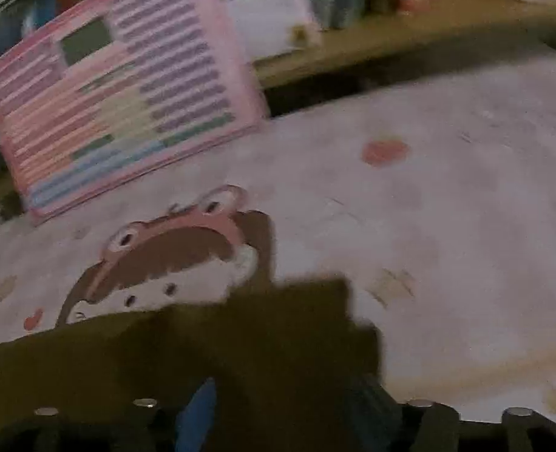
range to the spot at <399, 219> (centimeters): 28.3
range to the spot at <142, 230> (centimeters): 39.0
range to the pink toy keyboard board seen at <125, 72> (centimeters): 44.3
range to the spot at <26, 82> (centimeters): 45.9
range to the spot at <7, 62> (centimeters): 45.4
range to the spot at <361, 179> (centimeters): 32.8
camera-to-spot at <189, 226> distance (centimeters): 36.6
